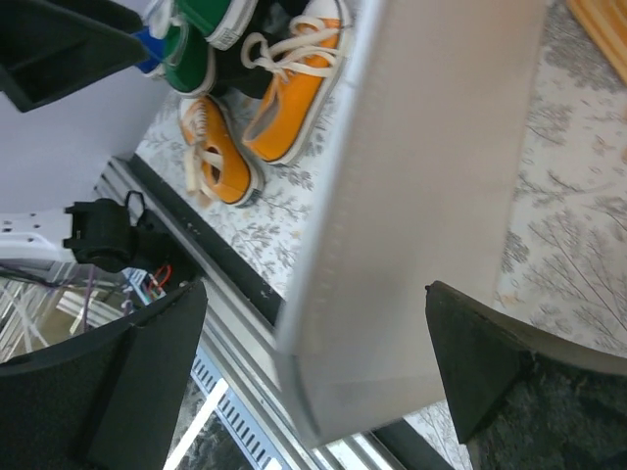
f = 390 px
The spot at pixel (x=81, y=96) has a depth from the camera of 692 mm.
The spot at pixel (x=69, y=286) has a depth from the camera of 767 mm.
The spot at pixel (x=541, y=253) has a depth from the camera of 347 mm.
The spot at pixel (x=536, y=98) has a depth from the camera of 382 mm.
The spot at pixel (x=217, y=358) has a depth from the camera of 512 mm.
